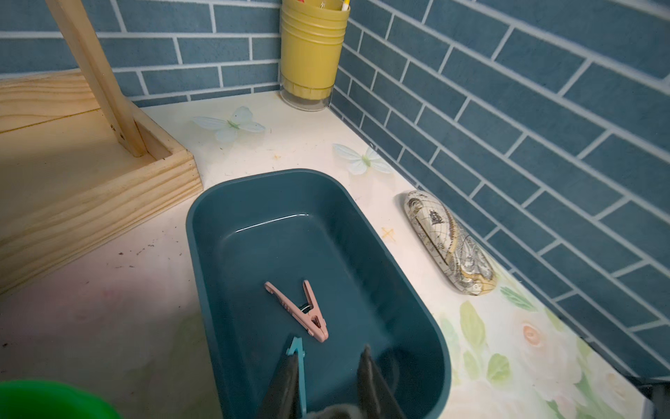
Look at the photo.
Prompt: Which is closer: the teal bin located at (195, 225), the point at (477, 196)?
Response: The teal bin located at (195, 225)

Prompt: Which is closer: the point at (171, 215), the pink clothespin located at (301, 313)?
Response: The pink clothespin located at (301, 313)

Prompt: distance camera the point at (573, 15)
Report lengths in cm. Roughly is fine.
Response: Approximately 26 cm

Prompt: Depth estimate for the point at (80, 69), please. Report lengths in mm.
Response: Approximately 251 mm

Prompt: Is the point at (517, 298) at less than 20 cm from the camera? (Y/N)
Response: N

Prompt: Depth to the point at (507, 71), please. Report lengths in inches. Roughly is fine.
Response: Approximately 12 in

